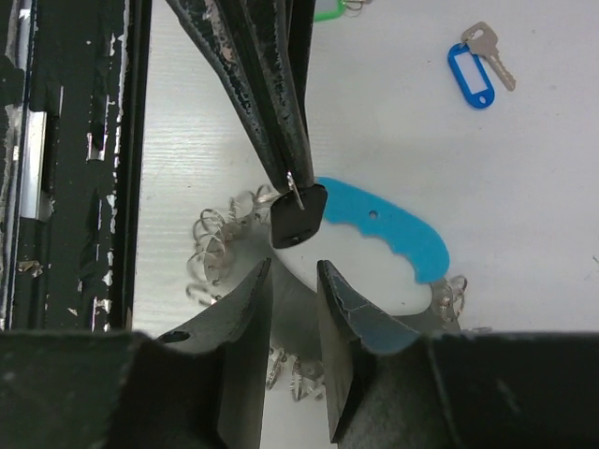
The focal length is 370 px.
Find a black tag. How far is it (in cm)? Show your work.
Pixel: (294, 224)
Edges: (271, 224), (324, 209)
Apparent span = √((324 - 271)² + (224 - 209)²) = 55 px
Real span ≈ 1.9 cm
Depth = focal length × real span / apparent span = 370 × 1.9 / 55 = 12.8 cm
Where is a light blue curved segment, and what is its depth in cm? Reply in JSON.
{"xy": [377, 217], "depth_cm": 23.8}
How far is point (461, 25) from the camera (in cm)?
25.4
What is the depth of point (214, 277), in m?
0.232
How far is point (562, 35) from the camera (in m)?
0.257
